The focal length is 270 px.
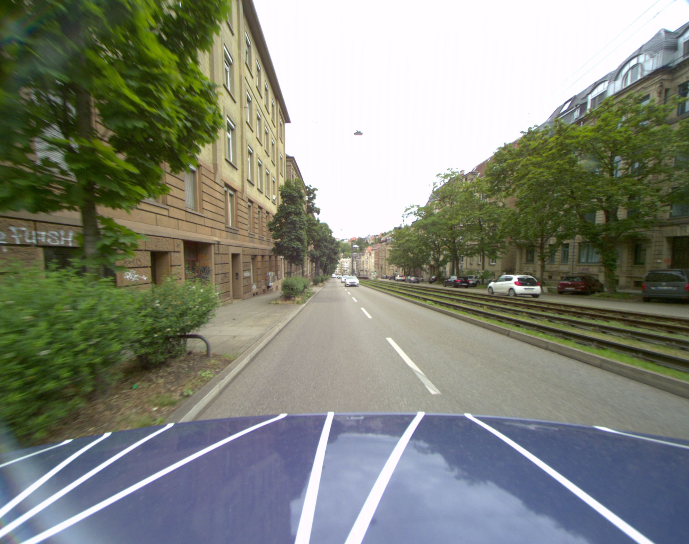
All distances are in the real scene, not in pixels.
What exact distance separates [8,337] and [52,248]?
14.8 feet

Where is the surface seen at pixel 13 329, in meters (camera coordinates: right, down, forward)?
(-2.14, 0.37, 1.61)

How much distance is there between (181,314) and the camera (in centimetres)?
332

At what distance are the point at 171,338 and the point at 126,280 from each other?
4659mm

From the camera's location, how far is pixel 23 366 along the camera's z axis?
4.90 ft

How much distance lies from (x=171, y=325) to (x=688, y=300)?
73.5ft

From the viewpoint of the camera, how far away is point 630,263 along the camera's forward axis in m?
22.1

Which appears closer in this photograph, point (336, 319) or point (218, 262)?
point (336, 319)

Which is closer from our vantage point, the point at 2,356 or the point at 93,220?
the point at 2,356

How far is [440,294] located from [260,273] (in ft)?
39.0

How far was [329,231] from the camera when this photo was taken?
825 inches

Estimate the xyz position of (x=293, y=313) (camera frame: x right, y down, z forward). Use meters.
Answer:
(-2.09, 1.68, 10.64)

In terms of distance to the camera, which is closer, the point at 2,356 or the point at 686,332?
the point at 2,356

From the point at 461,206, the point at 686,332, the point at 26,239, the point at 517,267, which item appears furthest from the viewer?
the point at 517,267

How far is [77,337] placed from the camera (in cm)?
181

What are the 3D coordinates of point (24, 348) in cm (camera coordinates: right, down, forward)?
(-207, 49, 161)

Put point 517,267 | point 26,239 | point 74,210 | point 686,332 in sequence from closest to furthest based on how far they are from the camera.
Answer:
point 74,210 < point 26,239 < point 686,332 < point 517,267

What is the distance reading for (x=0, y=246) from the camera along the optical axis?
386 centimetres

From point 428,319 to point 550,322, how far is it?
354 centimetres

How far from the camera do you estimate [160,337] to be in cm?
279

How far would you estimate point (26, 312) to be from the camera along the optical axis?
75.1 inches

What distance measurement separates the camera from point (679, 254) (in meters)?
20.2

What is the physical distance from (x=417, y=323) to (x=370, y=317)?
176cm
